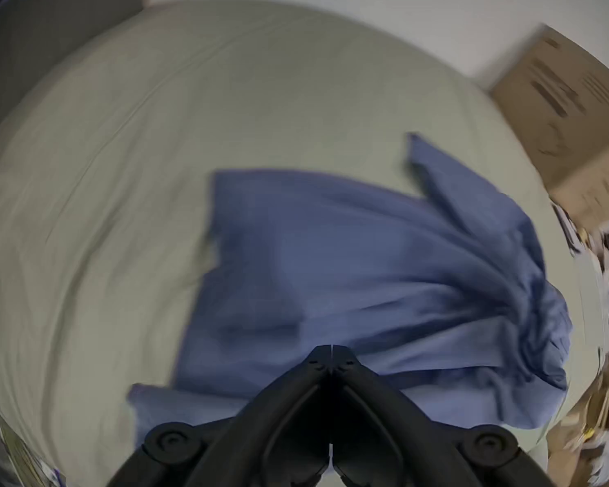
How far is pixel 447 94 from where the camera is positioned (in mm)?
370

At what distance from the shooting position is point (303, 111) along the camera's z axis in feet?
0.754

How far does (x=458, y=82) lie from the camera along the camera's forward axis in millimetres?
449

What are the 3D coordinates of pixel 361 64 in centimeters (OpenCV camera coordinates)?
(8.7, -31.2, 31.6)

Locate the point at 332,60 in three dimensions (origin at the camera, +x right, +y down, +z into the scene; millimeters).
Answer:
(35, -297, 299)

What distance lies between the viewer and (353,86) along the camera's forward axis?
0.274 m

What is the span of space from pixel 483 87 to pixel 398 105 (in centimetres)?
82.8

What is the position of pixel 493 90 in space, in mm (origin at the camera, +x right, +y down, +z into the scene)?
(827, -719, 654)

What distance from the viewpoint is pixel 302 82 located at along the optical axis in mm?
253

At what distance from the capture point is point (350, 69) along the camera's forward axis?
29.7 cm

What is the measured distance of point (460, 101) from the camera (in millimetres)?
380

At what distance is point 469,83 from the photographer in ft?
1.611

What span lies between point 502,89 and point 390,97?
936 millimetres

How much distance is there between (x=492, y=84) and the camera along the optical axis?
63.4 centimetres
